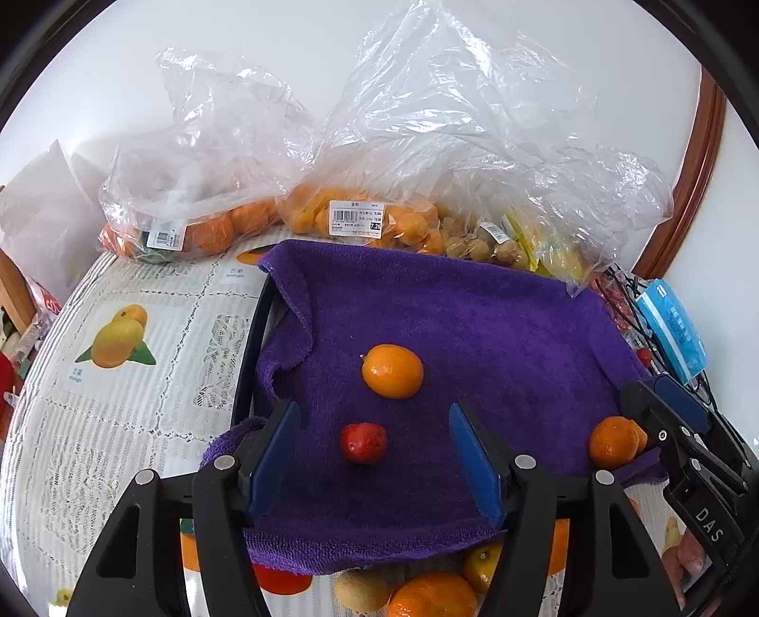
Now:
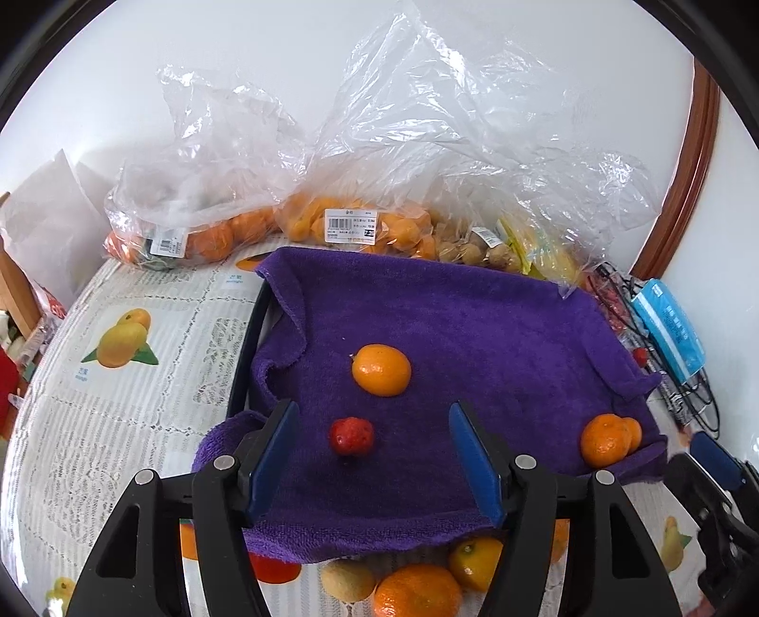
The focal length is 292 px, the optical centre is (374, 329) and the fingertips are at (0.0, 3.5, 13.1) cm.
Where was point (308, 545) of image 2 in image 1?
[324, 559]
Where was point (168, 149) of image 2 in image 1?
[166, 136]
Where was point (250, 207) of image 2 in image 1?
[252, 197]
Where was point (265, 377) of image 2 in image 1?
[272, 380]
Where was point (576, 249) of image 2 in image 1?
[586, 248]
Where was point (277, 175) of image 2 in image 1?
[282, 164]
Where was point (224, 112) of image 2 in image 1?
[227, 98]
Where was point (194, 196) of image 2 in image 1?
[194, 186]
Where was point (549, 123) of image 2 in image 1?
[568, 121]
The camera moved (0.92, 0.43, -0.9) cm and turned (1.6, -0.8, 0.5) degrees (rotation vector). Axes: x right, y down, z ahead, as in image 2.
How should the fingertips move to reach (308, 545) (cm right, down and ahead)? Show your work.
Same point in image 1: (324, 559)
Lens distortion: too large to triangulate
Depth by eye ≈ 9.5 cm
Right of the camera ≈ -2.7 cm
Down from the camera ≈ 8.9 cm
Offset = (right, down, depth) − fingertips = (-2.7, 8.9, 9.5) − (0.0, 3.5, 13.1) = (-2.7, 5.4, -3.6) cm
Would the fingertips close on that exact spot? no
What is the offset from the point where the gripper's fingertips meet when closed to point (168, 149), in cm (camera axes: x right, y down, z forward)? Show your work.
Same point in image 1: (166, 136)
Lens distortion: too large to triangulate
Depth by eye ≈ 15.4 cm
Right of the camera ≈ -16.4 cm
Down from the camera ≈ -14.3 cm
Offset = (right, down, depth) − fingertips = (-16.4, -14.3, 15.4) − (0.0, 3.5, 13.1) = (-16.4, -17.8, 2.3) cm
Would the fingertips close on that exact spot? no
